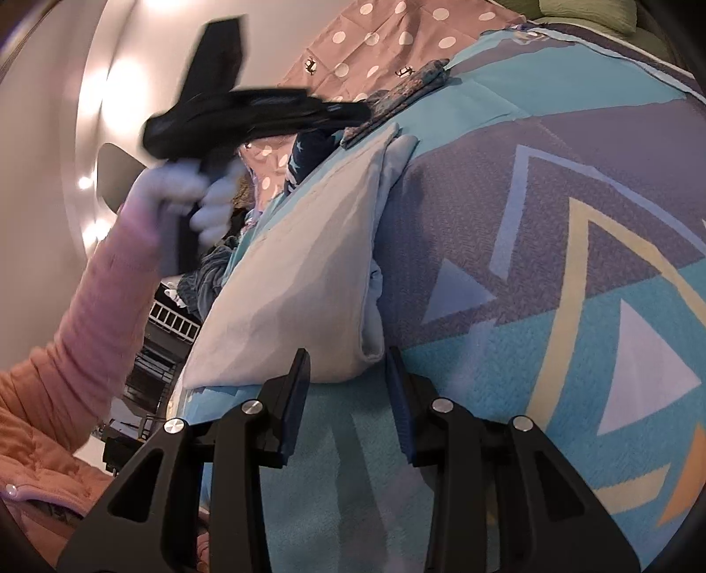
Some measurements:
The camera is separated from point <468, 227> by 13.0 centimeters.
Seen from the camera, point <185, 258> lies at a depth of 18.6 centimeters.
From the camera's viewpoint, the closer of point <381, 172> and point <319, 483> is point <319, 483>.
